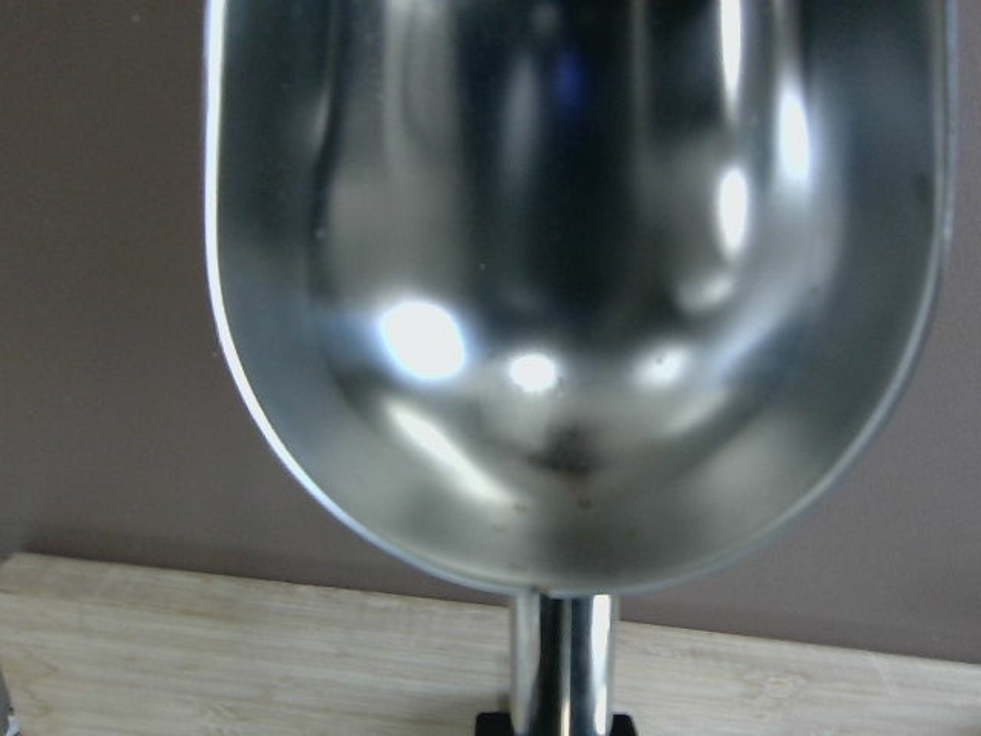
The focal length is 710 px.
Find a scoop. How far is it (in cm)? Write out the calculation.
Pixel: (574, 275)
Endpoints: (230, 367), (909, 367)
Apparent span = 909 - 230 = 679 px
Physical span ≈ 12.1 cm
Distance from the camera = focal length · physical span / apparent span = 710 · 12.1 / 679 = 12.7 cm
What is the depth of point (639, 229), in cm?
13.1
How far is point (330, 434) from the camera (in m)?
0.121
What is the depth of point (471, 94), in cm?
13.0
